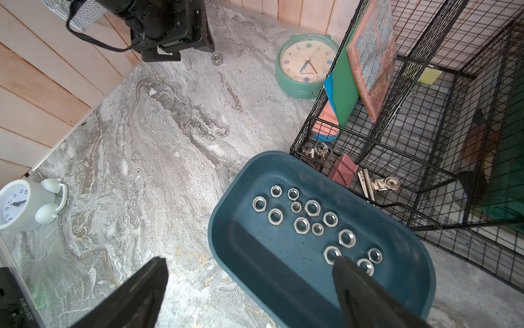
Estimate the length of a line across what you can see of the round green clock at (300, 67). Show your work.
Actual size ≈ 13.2 cm
Edge pixels: (288, 94), (317, 34)
Size in the image = √((317 − 288)² + (94 − 34)²) = 67 px
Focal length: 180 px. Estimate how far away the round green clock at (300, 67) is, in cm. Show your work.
Depth = focal length × actual size ÷ size in the image = 180 × 13.2 ÷ 67 = 35.5 cm
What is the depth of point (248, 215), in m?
0.302
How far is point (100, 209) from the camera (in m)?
0.350
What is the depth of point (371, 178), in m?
0.298
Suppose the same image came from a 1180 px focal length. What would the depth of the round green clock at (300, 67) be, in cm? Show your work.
Depth = focal length × actual size ÷ size in the image = 1180 × 13.2 ÷ 67 = 232.5 cm
